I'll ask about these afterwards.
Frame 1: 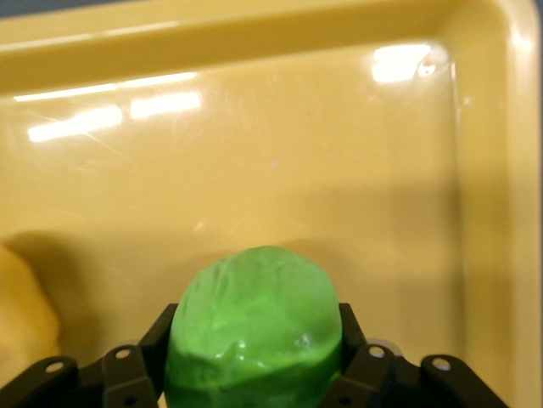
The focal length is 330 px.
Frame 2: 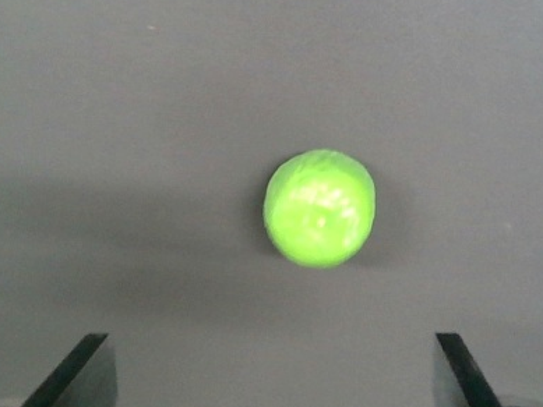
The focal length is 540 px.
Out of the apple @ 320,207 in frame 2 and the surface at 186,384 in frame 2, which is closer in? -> the apple @ 320,207 in frame 2
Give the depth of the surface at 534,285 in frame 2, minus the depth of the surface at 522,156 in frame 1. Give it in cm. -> 23.9cm
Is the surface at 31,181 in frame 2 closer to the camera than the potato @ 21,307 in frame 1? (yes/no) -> no
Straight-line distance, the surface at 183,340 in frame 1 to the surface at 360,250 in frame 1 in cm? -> 11.5cm
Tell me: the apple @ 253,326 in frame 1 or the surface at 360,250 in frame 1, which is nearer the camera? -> the apple @ 253,326 in frame 1
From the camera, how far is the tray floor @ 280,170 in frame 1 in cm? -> 18.5cm
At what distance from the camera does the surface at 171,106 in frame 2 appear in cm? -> 38.1cm
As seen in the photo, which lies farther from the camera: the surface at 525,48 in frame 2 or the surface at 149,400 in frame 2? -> the surface at 149,400 in frame 2
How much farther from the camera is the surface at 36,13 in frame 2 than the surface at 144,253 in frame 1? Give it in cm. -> 17.9cm
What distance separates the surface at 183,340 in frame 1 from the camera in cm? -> 11.3cm
